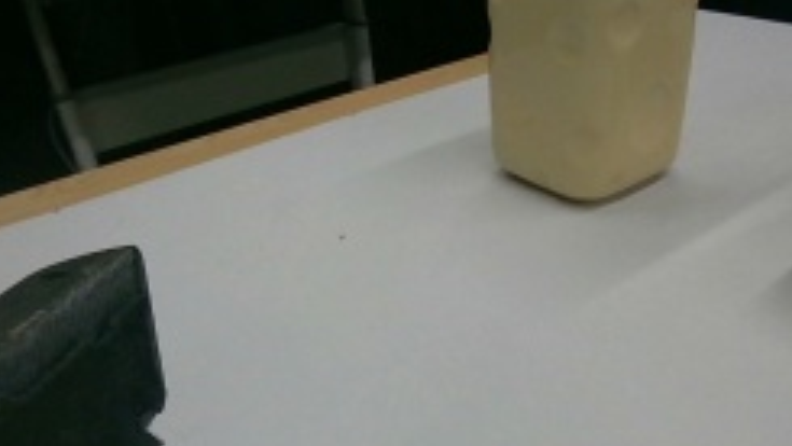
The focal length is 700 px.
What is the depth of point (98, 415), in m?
0.078
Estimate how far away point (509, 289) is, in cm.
30.4
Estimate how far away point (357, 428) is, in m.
0.239
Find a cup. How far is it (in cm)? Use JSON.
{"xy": [596, 66], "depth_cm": 31.3}
